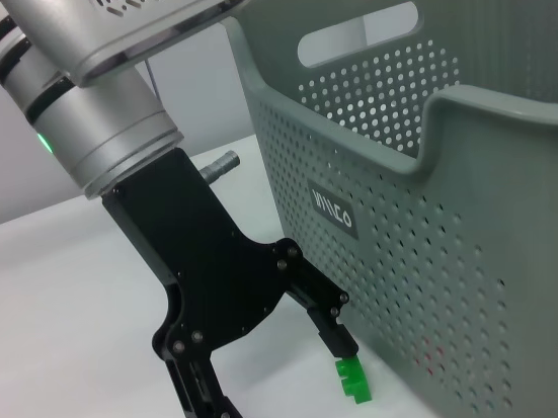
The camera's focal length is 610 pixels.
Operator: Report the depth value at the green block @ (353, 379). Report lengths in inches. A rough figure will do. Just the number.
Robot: 14
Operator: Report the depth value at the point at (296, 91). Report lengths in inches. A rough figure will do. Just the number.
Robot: 19
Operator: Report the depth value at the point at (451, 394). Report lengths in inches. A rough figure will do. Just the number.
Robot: 11
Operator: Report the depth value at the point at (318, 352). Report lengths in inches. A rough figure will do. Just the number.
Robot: 15
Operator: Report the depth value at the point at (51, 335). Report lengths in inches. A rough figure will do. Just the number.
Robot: 19
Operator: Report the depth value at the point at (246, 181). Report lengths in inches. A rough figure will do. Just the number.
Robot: 25
